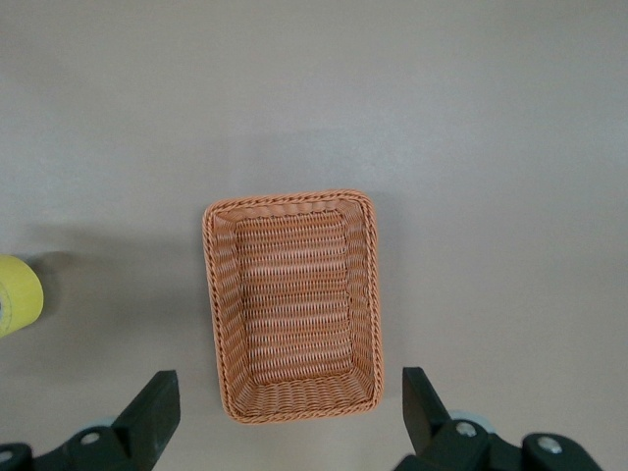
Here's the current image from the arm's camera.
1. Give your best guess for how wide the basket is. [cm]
~24.0cm
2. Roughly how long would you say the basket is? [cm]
~33.8cm
